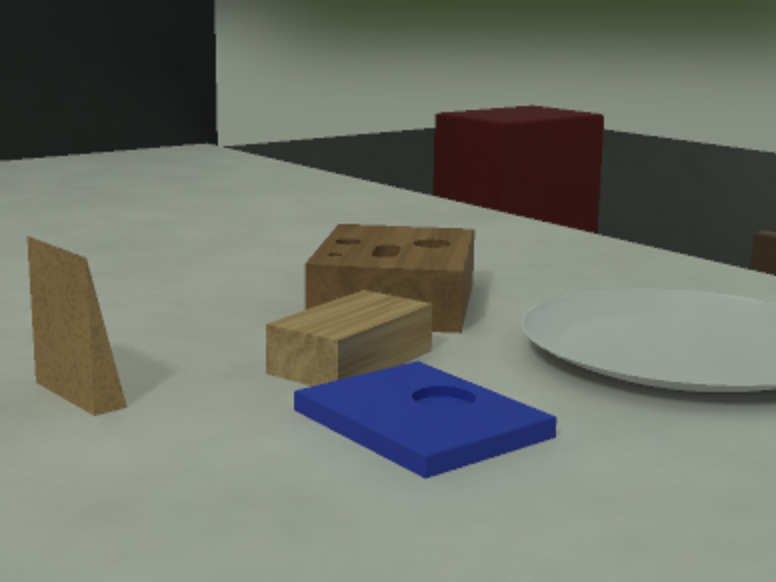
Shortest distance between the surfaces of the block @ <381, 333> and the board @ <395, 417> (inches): 0.2
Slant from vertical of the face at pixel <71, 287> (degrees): 0
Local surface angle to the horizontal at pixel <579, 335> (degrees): 1
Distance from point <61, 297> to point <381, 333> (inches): 4.9
